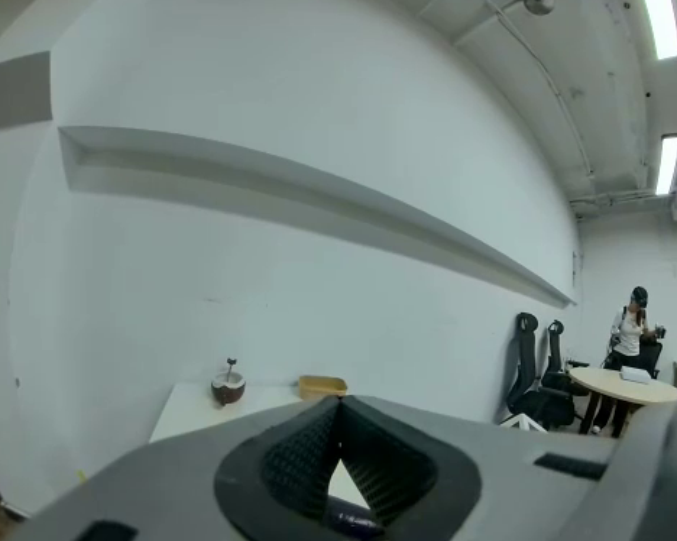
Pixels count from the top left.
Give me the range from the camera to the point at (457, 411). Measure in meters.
About 1.245 m from the camera.

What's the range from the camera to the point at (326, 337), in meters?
Estimated at 0.824 m.

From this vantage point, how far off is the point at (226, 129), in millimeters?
Maybe 556 mm.

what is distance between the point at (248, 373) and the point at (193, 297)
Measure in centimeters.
32.6 cm or so.

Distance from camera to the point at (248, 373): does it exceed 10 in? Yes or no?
Yes.

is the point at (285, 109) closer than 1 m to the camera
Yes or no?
Yes.

